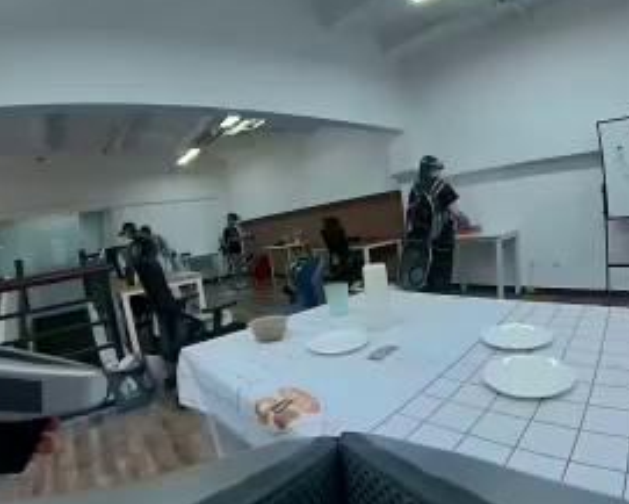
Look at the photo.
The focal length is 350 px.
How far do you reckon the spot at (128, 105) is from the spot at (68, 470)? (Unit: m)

2.402 m

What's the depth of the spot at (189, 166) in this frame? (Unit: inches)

240.5 in

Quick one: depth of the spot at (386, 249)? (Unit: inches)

199.2 in

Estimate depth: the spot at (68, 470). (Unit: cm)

146.9 cm

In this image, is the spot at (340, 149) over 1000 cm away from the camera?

No

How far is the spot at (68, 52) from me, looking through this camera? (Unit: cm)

203.7 cm

